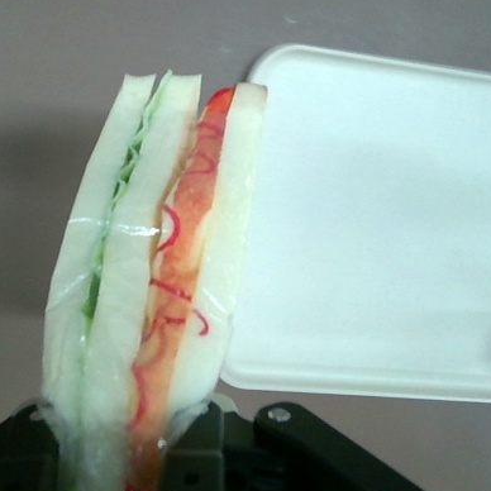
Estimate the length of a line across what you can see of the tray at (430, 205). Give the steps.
Physical size ≈ 27.2 cm
Edges: (410, 396), (439, 67)
Size in the image = √((439 − 410)² + (396 − 67)²) = 330 px
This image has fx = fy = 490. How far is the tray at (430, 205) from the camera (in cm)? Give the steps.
Distance = focal length × physical size ÷ size in the image = 490 × 27.2 ÷ 330 = 40.4 cm
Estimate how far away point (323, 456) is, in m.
0.092
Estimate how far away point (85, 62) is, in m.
0.342
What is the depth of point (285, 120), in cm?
35.9
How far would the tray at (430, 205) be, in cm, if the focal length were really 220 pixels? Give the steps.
Distance = focal length × physical size ÷ size in the image = 220 × 27.2 ÷ 330 = 18.1 cm
